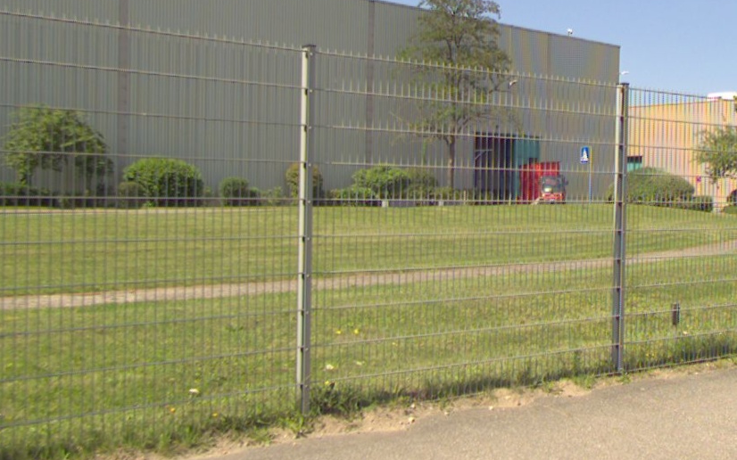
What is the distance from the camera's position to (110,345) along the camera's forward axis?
6387 millimetres

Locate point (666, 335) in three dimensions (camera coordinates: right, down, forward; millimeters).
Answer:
(2503, 851, 7246)

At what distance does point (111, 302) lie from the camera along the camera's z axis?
8.66 metres

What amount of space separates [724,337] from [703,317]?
0.92 meters

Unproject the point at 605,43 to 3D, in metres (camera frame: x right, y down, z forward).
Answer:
(18.19, -13.73, 65.92)

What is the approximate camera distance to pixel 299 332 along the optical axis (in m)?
7.15

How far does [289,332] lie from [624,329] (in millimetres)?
2817

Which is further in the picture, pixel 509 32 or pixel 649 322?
pixel 509 32

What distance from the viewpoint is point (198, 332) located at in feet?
22.7

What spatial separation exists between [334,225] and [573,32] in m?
49.4

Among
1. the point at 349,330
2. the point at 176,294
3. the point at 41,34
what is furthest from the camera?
the point at 41,34

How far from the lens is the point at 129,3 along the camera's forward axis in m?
45.1

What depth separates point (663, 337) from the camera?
7168 millimetres

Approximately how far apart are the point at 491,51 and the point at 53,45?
2239 centimetres

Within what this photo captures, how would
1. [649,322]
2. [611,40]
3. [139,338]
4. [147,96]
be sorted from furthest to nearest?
[611,40] → [147,96] → [649,322] → [139,338]

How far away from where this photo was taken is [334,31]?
171 feet

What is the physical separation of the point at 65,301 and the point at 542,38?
56.6m

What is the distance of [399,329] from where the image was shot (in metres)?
7.33

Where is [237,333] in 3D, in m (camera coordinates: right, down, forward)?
(-0.98, 0.76, 6.95)

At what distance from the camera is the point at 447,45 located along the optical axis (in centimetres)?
5174

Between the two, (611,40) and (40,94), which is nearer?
(40,94)

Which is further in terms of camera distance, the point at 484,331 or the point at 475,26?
the point at 475,26

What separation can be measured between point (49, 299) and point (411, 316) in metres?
3.98
